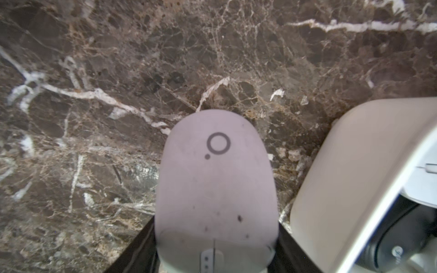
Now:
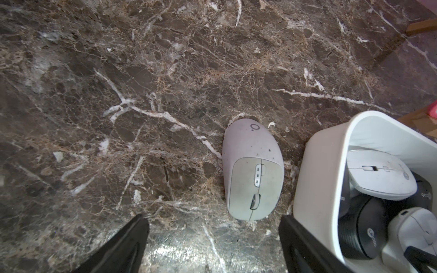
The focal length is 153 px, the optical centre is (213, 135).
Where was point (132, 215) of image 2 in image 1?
[89, 217]
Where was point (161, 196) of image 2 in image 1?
[117, 199]
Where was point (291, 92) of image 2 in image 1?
[327, 25]
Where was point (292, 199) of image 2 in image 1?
[293, 198]
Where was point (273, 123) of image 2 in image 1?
[280, 92]
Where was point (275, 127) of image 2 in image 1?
[282, 98]
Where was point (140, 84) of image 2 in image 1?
[44, 43]
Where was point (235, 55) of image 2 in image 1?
out of view
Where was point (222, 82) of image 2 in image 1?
[188, 19]
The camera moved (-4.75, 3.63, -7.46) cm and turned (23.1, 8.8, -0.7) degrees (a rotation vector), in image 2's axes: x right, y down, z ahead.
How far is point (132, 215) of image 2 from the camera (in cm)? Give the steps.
Match in image 1: (89, 217)
Lens distortion: small, but non-square pixels can throw off triangulation
Depth ≈ 15.6 cm
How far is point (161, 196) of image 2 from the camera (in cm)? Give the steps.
Match in image 1: (117, 199)
Lens distortion: small, but non-square pixels can throw off triangulation
Depth ≈ 16.5 cm
